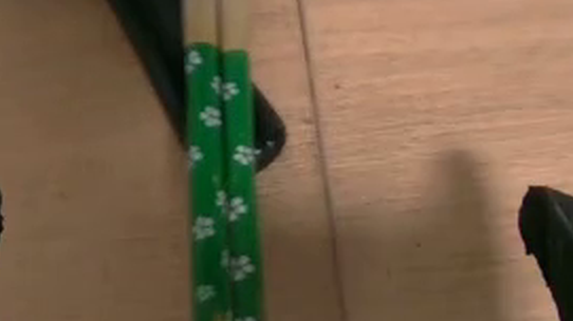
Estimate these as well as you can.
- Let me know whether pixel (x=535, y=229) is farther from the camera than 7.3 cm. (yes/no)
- Yes.
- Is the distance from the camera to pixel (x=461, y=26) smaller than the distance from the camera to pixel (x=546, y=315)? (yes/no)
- No.
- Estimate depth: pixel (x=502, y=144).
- From the viewpoint of this photo, pixel (x=502, y=144) is 16.3 cm away.
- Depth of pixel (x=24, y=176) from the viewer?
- Along the camera's viewing axis, pixel (x=24, y=176) is 15.4 cm out.
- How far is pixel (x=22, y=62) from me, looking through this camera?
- In camera coordinates, pixel (x=22, y=62) has a depth of 16.6 cm.
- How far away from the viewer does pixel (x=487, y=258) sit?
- From the lens, pixel (x=487, y=258) is about 15.2 cm away.
